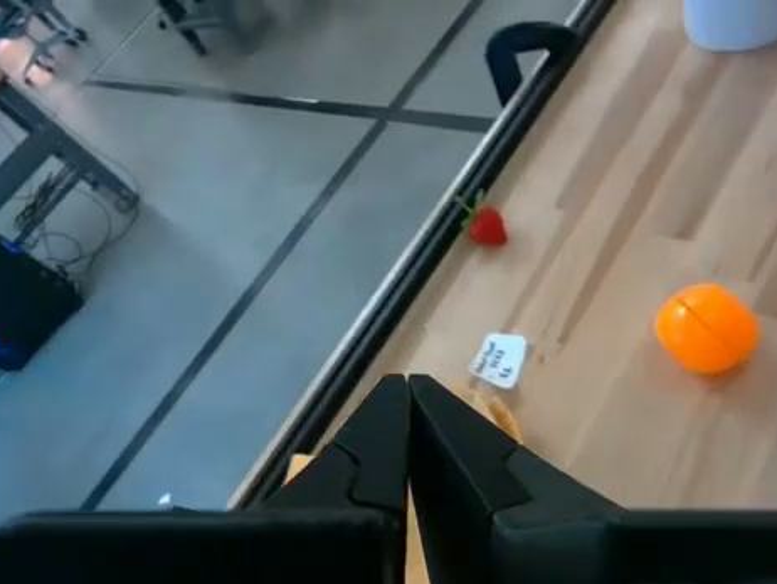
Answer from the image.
Q1. Would the orange toy fruit at x=703, y=325 be in the half of this photo touching the neighbouring image if the neighbour went on the left?
A1. no

Q2. Suppose a gust pushed the red fruit at x=486, y=233 rightward in the camera's view. Would that bring it nearer to the orange toy fruit at x=703, y=325 side to side?
A2. yes

